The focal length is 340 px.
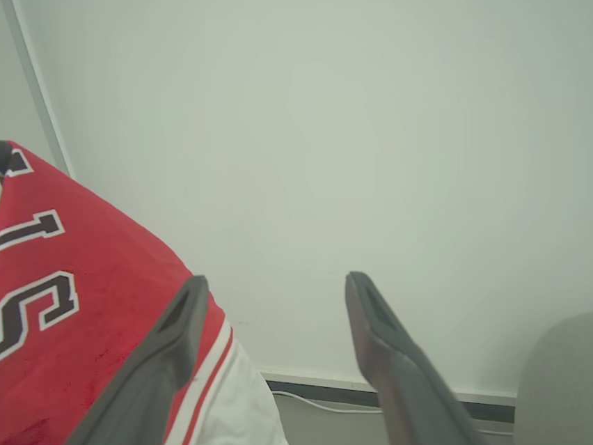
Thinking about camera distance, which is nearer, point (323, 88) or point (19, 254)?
point (19, 254)

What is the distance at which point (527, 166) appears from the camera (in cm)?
56.5

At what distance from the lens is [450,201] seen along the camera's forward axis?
0.614 m

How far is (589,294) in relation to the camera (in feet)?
1.931

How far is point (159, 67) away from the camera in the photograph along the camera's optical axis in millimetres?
706

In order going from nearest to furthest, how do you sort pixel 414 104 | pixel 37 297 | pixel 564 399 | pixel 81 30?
pixel 37 297 < pixel 564 399 < pixel 414 104 < pixel 81 30

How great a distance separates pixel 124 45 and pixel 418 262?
74.0 cm

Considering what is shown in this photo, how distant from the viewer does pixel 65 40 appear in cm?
75.0

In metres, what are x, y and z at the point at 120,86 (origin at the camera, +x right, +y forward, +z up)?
(-0.385, 0.743, 0.298)

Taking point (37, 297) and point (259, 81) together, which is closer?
point (37, 297)

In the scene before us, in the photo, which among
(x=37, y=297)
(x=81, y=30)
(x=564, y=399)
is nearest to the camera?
(x=37, y=297)

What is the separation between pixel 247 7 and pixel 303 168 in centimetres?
29.5

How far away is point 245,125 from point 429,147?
1.120ft

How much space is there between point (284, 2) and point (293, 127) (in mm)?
201

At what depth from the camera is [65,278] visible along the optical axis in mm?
151

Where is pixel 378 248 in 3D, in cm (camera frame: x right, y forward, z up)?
(15.7, 67.8, -5.1)

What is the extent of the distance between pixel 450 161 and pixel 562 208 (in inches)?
7.34

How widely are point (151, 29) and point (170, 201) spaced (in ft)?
1.151

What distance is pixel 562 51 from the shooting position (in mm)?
512

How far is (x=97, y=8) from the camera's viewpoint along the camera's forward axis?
70.7 centimetres

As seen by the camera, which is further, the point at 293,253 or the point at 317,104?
the point at 293,253

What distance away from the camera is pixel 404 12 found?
1.833 feet

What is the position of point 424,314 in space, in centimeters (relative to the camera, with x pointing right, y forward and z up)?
(25.4, 68.7, -18.4)
